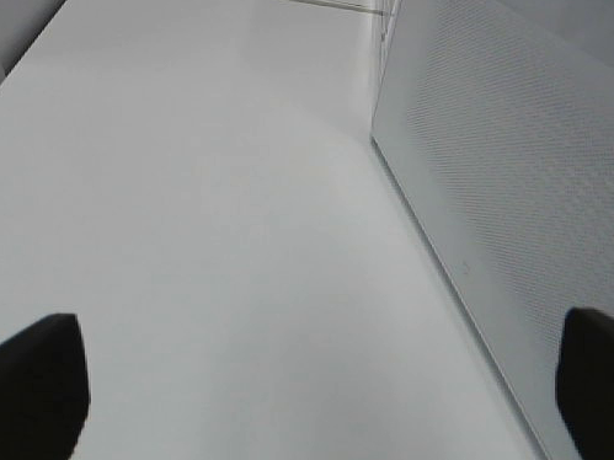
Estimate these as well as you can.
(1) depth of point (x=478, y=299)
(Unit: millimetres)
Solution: 413 mm
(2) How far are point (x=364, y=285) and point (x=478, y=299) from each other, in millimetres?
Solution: 78 mm
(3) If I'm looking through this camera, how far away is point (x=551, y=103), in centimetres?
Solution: 29.7 cm
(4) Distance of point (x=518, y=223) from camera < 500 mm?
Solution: Yes
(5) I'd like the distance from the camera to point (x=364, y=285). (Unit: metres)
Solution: 0.434 m
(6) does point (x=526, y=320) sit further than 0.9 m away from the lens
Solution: No
